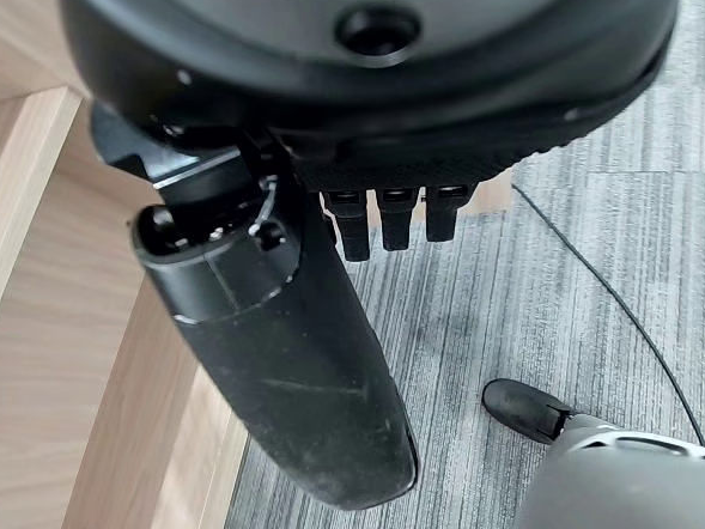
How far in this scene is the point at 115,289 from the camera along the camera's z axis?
0.684 meters

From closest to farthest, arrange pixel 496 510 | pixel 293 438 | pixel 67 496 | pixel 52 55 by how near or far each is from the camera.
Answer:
pixel 293 438 → pixel 52 55 → pixel 496 510 → pixel 67 496

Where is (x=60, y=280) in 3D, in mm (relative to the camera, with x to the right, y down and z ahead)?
(-471, 27, 589)

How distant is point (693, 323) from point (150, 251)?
66.2 centimetres

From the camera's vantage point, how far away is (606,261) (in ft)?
1.780

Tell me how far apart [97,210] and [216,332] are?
71.0 centimetres

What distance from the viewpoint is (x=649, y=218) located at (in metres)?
0.539

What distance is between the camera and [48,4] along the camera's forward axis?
0.278 m

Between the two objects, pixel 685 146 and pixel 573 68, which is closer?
pixel 573 68

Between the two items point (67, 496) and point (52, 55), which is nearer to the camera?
point (52, 55)

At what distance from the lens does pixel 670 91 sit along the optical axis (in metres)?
0.577

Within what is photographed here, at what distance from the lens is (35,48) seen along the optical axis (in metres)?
0.315

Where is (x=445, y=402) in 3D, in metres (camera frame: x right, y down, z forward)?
(0.148, 0.219, 0.560)

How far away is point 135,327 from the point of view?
28.21 inches

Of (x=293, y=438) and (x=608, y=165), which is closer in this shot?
(x=293, y=438)

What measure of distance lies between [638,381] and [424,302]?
0.315 metres

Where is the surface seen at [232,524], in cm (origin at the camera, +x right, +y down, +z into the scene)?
(-20.9, 45.4, 61.2)

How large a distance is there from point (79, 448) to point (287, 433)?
81.8cm

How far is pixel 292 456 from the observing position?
0.082m

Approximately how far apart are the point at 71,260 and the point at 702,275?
95.3 centimetres

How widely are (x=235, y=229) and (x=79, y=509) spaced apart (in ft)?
2.873

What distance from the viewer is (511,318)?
56.2 centimetres

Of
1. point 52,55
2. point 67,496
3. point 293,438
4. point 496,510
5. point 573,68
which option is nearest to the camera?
point 573,68
